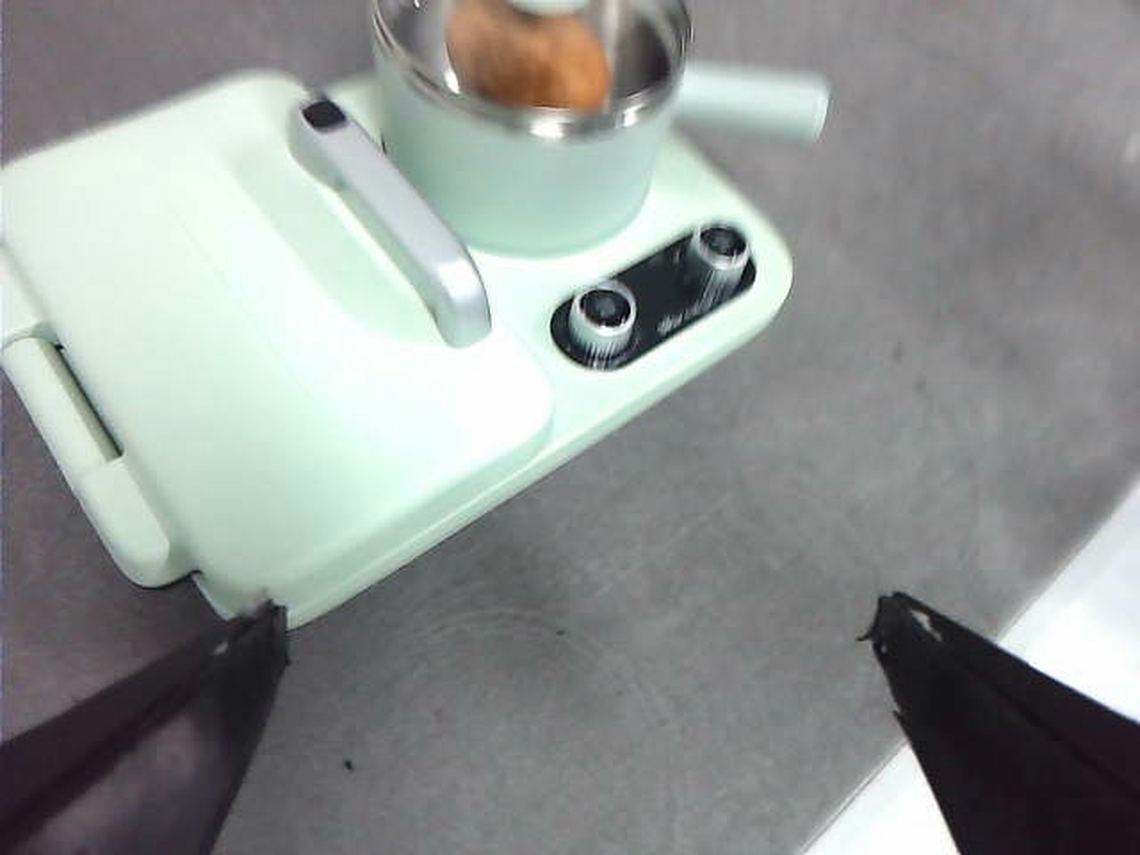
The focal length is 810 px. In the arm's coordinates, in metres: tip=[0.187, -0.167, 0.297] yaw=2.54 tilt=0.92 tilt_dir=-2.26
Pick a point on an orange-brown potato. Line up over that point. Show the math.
Orange-brown potato: pixel (529, 63)
Where the gripper would land: (519, 824)
Gap right in the image ≈ -0.012 m
Gap up in the image ≈ 0.313 m
Image right, in the arm's axes = (cos(yaw), sin(yaw)) = (cos(2.54), sin(2.54)) = (-0.824, 0.566)
Image up, in the arm's axes = (-sin(yaw), cos(yaw)) = (-0.566, -0.824)
Move = gap right · image right + gap up · image up = -0.012 · (-0.824, 0.566) + 0.313 · (-0.566, -0.824) = (-0.167, -0.265) m
Target = tip + move = (0.187, -0.167) + (-0.167, -0.265) = (0.020, -0.432) m
Distance to move = √((-0.167)² + (-0.265)²) = 0.313 m
Already lined up (within 0.02 m)? 0.313 ≥ 0.02, so no
